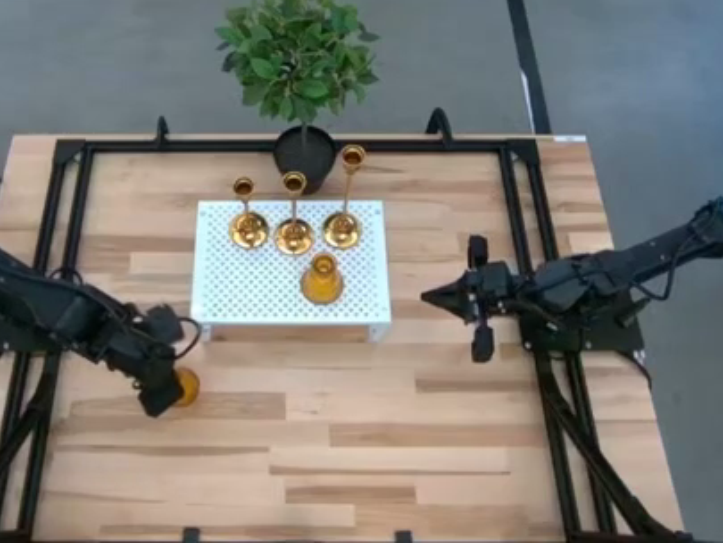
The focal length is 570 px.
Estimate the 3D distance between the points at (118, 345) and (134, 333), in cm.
3.1
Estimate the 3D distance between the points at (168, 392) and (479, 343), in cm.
43.6
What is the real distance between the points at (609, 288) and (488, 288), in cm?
17.7
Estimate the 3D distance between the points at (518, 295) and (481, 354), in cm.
10.2
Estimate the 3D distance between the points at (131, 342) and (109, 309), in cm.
6.0
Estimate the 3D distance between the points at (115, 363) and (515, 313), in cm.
56.4
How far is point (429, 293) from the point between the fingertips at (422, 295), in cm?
1.3
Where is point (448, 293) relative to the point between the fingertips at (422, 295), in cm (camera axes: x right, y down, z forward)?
4.0, -0.4, -0.6
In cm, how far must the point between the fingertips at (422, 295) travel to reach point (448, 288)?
4.2
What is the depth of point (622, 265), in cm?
81.4
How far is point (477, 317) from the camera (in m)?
0.840
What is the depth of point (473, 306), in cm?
84.9
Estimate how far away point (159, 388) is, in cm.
77.5
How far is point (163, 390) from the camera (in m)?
0.771
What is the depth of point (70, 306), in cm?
70.5
